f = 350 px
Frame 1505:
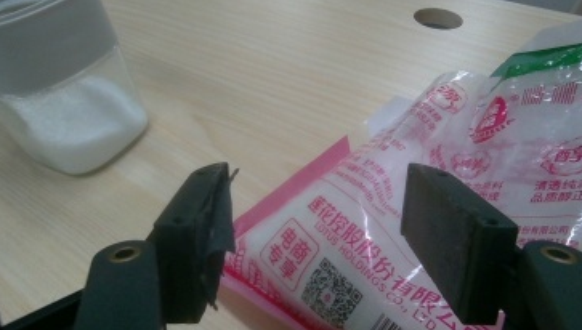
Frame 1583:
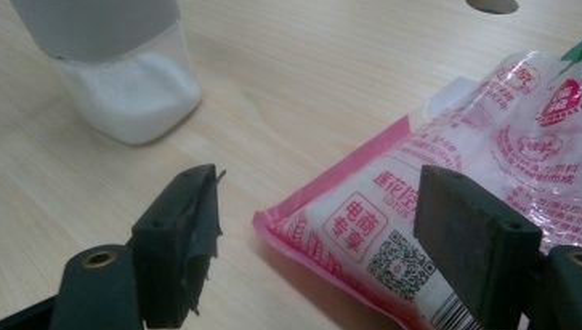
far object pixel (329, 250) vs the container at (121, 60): The container at (121, 60)
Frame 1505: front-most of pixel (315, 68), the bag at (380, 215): The bag at (380, 215)
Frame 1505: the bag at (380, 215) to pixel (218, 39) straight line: 27.1 centimetres
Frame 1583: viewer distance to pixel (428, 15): 34.2 centimetres
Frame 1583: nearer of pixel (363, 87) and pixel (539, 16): Pixel (363, 87)
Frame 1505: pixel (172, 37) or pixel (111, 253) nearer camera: Pixel (111, 253)
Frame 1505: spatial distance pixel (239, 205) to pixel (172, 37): 22.2 centimetres
